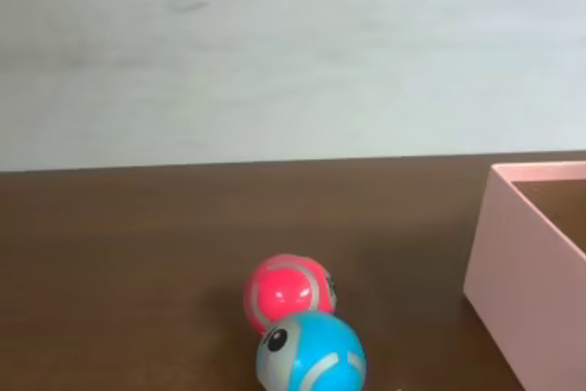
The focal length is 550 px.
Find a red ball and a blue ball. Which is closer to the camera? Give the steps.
Red ball: pixel (291, 284), depth: about 33.0 cm
Blue ball: pixel (309, 359), depth: about 27.5 cm
Comparison: 27.5 < 33.0
Closer: blue ball
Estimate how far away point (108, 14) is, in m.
0.55
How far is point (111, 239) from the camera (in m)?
0.49
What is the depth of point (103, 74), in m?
0.58
